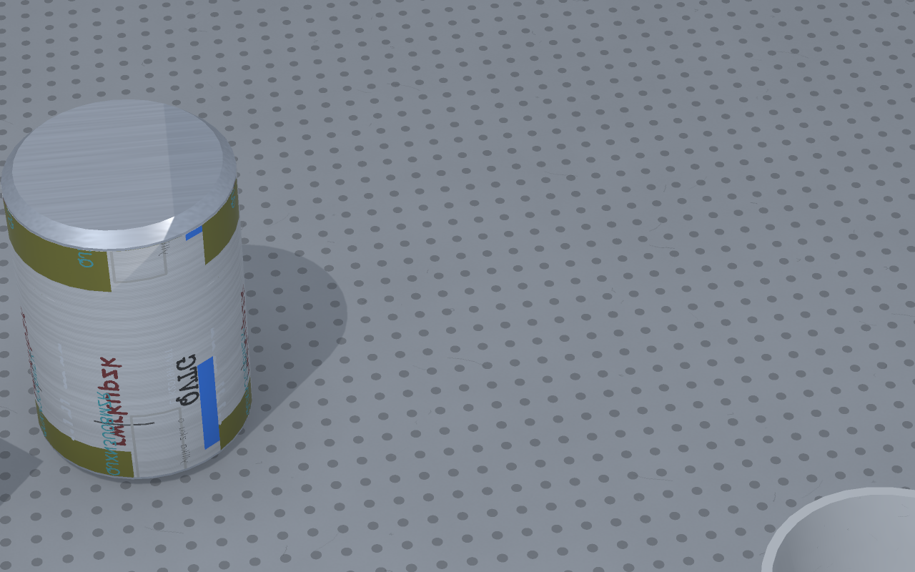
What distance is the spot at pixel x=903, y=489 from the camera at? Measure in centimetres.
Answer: 64.2
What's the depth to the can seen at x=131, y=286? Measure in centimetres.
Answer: 68.7
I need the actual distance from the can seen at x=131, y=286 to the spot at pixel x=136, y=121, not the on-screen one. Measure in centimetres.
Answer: 6.1
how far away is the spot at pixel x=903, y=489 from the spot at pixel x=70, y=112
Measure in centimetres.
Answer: 28.9
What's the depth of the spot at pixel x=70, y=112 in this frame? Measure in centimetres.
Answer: 72.0
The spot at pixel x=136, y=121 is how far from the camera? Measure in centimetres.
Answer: 71.7
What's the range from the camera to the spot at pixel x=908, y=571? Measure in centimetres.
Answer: 65.3
